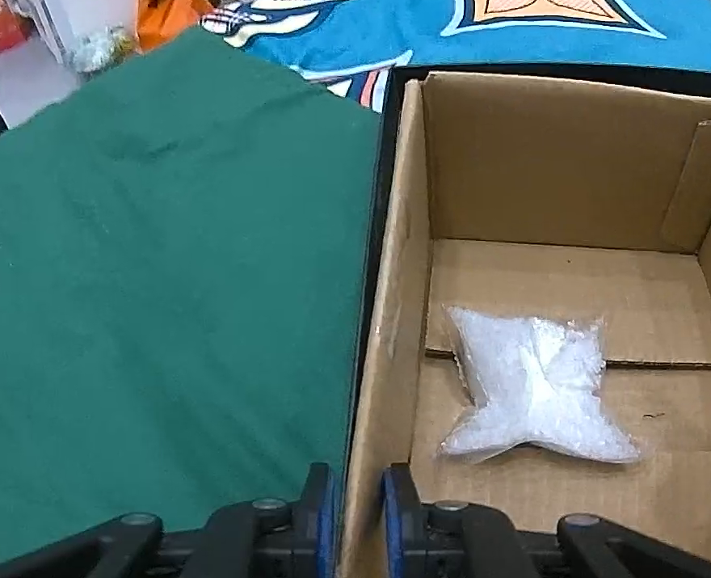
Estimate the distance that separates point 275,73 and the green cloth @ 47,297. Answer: Best guess: 0.236 meters.
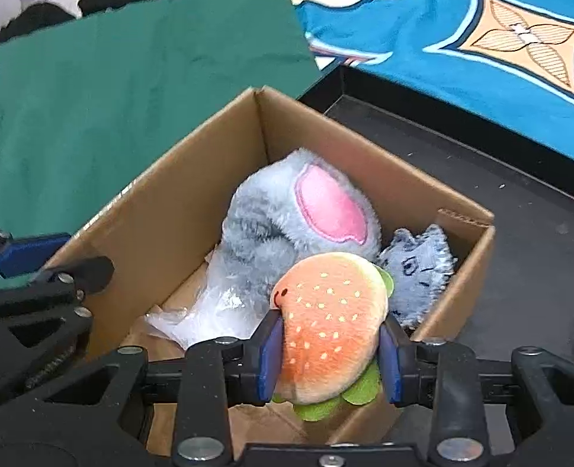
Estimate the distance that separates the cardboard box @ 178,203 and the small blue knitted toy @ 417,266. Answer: Best guess: 0.132 meters.
